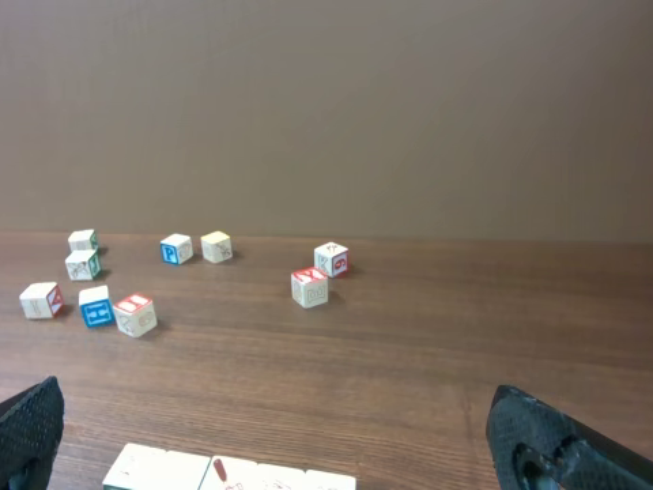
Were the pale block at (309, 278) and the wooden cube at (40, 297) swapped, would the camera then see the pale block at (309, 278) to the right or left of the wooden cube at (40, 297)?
left
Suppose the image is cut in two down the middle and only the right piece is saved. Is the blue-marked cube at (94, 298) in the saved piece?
no
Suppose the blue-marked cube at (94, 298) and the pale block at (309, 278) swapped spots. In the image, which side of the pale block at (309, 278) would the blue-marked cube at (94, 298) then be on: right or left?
right
